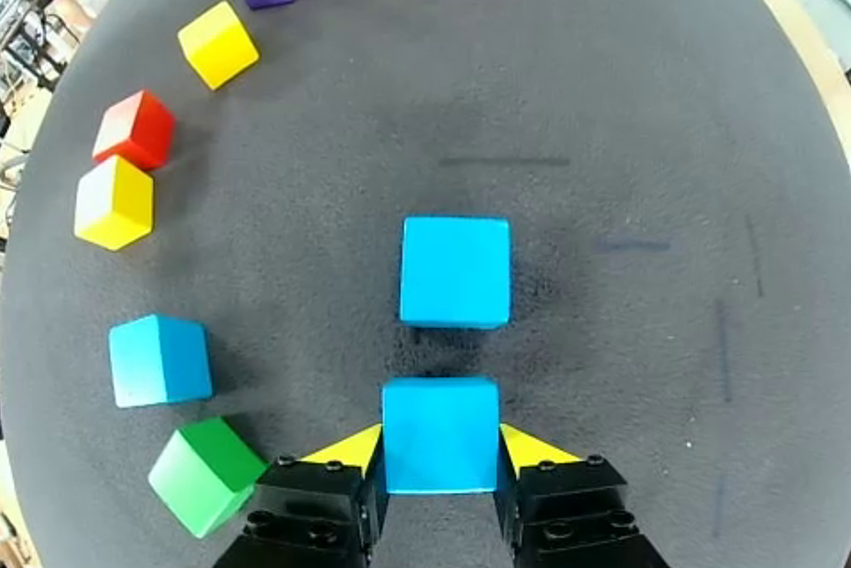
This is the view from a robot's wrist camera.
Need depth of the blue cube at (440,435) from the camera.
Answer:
9.0 cm
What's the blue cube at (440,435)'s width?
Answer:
3.0 cm
